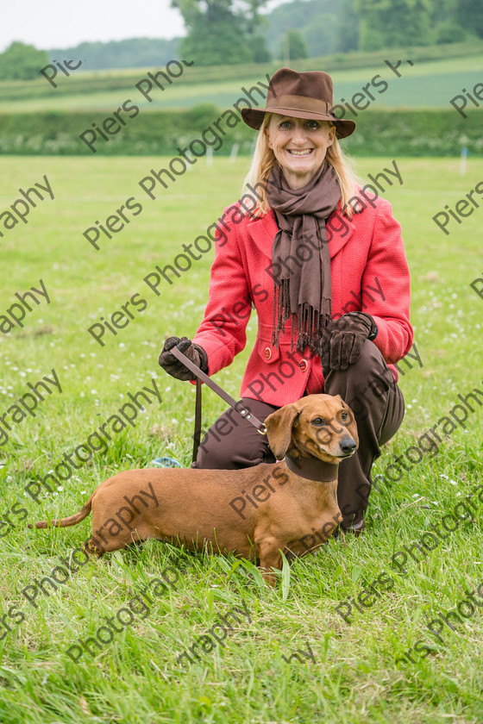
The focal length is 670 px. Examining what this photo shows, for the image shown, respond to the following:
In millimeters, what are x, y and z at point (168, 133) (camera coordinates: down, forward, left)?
(-12125, 35562, 3859)

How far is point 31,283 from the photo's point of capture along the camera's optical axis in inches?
340

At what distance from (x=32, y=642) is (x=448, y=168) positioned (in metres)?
25.3

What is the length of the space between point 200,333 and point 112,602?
1.41 m

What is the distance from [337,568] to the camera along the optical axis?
2766 millimetres

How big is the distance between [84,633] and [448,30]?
73.7 m

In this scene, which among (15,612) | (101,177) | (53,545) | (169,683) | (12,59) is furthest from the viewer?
(12,59)

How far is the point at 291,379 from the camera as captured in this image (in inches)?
132

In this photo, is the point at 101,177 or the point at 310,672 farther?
the point at 101,177

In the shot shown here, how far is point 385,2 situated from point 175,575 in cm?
7823

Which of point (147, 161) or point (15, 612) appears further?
point (147, 161)

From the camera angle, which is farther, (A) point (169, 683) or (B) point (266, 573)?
(B) point (266, 573)

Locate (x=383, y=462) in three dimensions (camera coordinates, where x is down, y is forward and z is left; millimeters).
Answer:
(575, 3844, -812)

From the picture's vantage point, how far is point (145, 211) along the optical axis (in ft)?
52.1

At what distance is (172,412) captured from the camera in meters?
4.60

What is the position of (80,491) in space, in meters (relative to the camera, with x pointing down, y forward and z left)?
(0.68, 3.54, 0.85)

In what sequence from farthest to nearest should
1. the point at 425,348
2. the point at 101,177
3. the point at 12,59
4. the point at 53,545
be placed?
the point at 12,59, the point at 101,177, the point at 425,348, the point at 53,545

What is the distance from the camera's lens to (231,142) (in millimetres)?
32938

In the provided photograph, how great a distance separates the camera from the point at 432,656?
2.27 m

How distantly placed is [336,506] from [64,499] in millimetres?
1450

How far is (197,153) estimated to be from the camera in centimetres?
3120

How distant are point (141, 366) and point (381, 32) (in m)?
74.1

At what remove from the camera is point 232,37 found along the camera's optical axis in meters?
69.4
